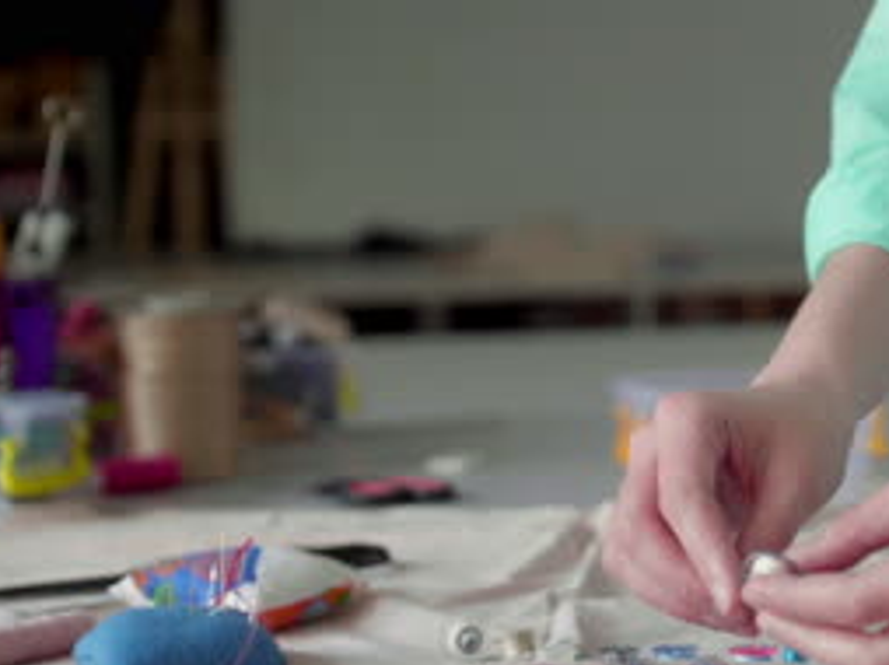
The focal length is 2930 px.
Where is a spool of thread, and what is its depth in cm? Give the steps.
Pixel: (183, 386)
Opposite edges: (169, 299), (197, 477)
Apparent span = √((197 − 169)² + (477 − 299)²) = 180 px
Actual span ≈ 12.3 cm
Depth = focal length × actual span ÷ apparent span = 2930 × 12.3 ÷ 180 = 200.2 cm
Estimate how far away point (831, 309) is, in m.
1.41
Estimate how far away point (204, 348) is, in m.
2.00
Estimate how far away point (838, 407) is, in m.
1.35
